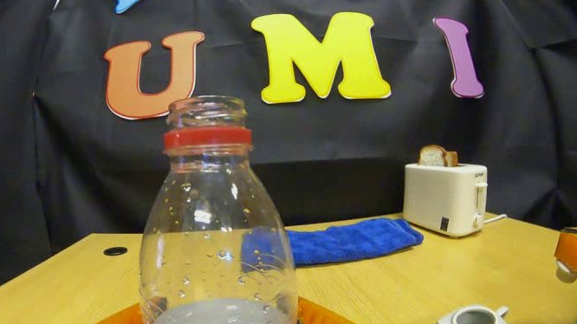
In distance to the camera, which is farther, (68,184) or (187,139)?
(68,184)

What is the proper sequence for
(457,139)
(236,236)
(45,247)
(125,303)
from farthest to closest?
(457,139) > (45,247) > (125,303) > (236,236)

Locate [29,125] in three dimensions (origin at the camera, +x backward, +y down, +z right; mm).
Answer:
(-497, -139, -691)

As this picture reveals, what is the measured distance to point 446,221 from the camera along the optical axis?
1.646ft

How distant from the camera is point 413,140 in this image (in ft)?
2.21

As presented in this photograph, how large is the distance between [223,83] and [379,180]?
469mm

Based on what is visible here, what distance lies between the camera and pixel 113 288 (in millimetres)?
300

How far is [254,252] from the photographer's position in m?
0.09

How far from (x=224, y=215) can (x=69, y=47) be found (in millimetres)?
890

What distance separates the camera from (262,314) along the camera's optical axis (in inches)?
3.20

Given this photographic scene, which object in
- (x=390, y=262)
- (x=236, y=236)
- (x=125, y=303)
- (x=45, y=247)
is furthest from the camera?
(x=45, y=247)

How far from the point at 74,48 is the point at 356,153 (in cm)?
86.9

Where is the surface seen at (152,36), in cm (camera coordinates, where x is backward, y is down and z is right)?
(-62.5, -41.1, -35.4)

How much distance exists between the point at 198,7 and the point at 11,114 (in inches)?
24.83

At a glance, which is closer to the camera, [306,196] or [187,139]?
[187,139]

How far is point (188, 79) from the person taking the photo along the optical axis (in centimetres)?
62.3

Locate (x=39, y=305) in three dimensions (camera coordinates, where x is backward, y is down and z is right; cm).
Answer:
(-20.4, 22.2, -32.5)

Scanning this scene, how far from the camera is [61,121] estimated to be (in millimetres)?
548

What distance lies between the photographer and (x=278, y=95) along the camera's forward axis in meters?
0.64

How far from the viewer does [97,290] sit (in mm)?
286

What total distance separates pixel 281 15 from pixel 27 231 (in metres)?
0.95

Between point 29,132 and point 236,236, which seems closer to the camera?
point 236,236

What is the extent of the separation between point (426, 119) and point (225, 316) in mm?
745
